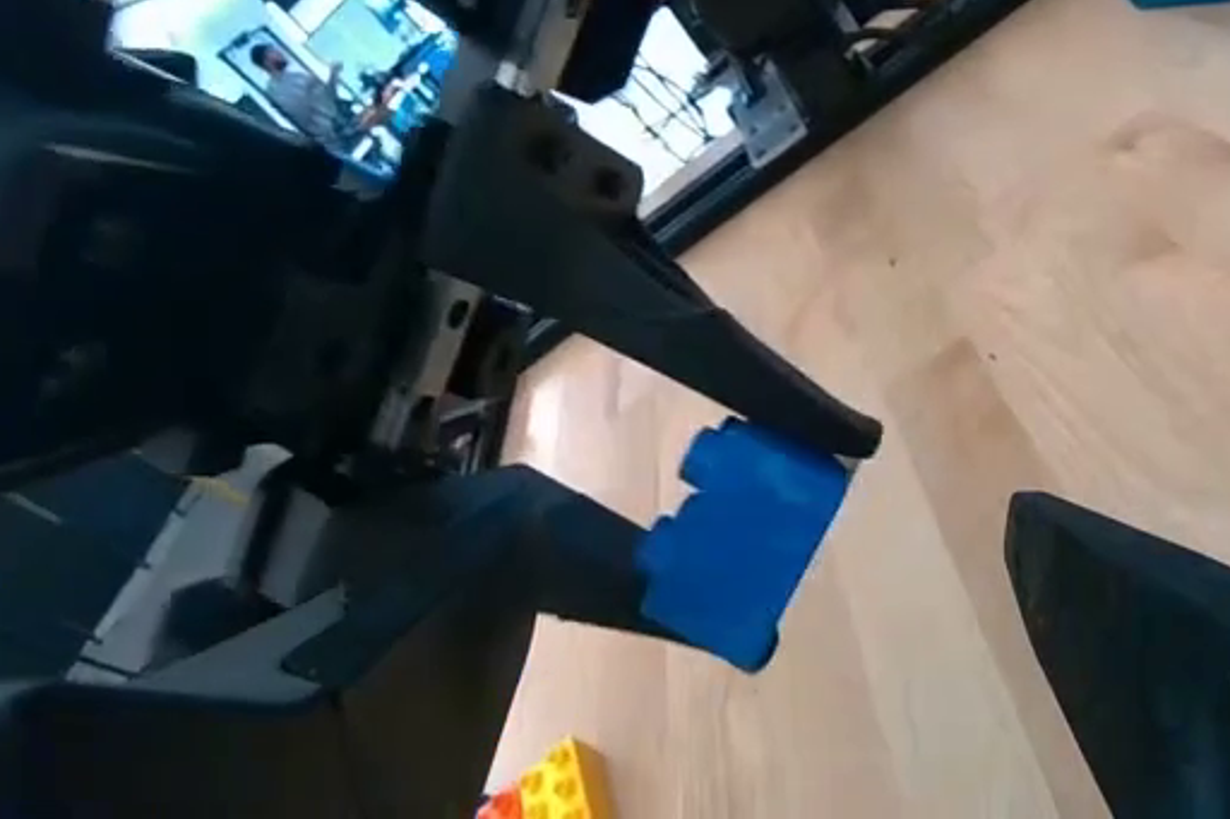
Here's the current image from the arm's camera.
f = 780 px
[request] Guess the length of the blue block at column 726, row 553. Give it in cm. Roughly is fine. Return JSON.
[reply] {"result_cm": 3}
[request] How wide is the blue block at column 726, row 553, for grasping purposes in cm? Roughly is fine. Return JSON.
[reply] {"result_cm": 2}
